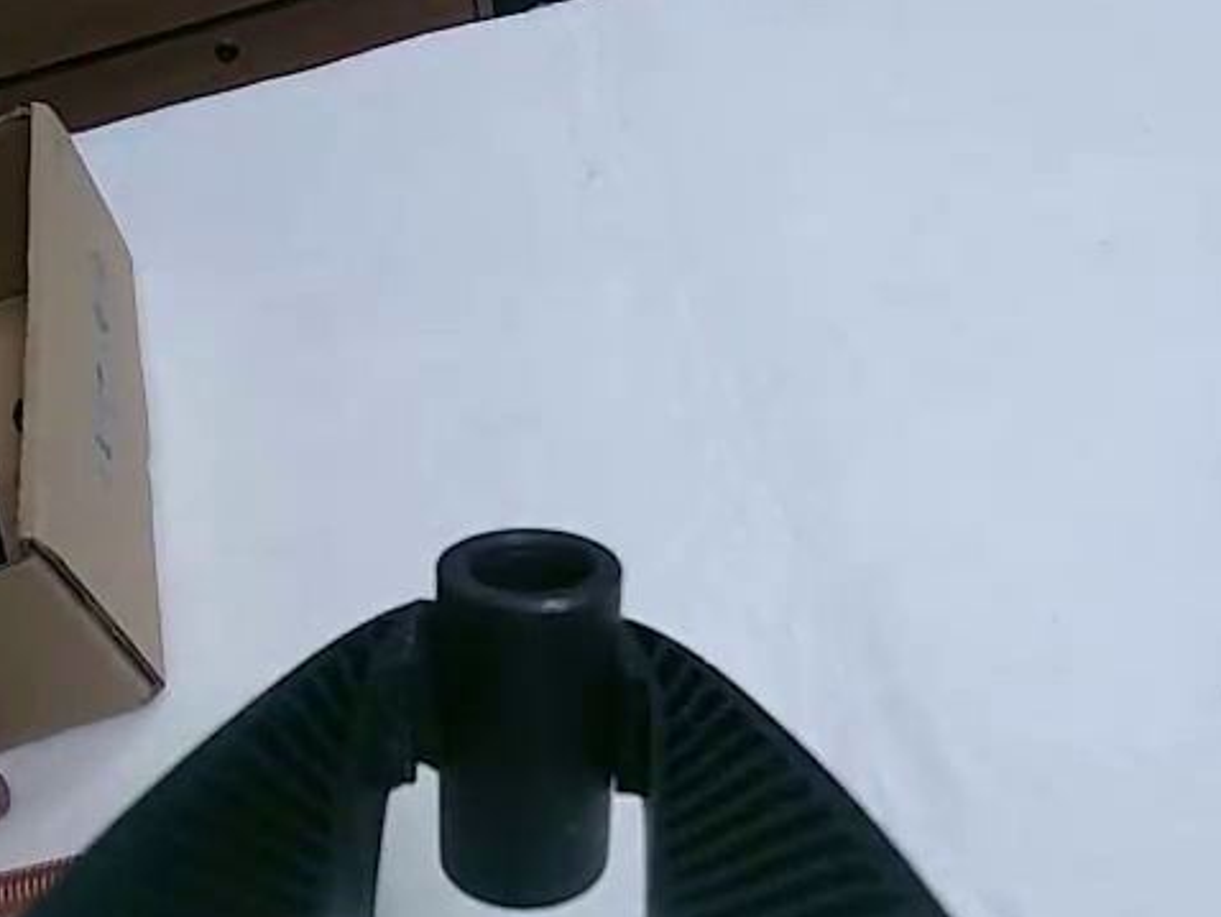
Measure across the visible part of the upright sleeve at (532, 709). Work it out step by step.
Actual size: about 4.2 cm
Opposite edges: (532, 530), (532, 908)
Size in pixels = 908 - 530 = 378 px
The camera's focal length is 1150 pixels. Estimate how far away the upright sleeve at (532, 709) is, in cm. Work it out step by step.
Depth = focal length * actual size / size in pixels = 1150 * 4.2 / 378 = 12.8 cm
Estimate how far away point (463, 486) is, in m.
0.24
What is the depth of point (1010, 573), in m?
0.21
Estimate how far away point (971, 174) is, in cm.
27.3
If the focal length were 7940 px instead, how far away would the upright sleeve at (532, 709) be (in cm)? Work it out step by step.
Depth = focal length * actual size / size in pixels = 7940 * 4.2 / 378 = 88.2 cm
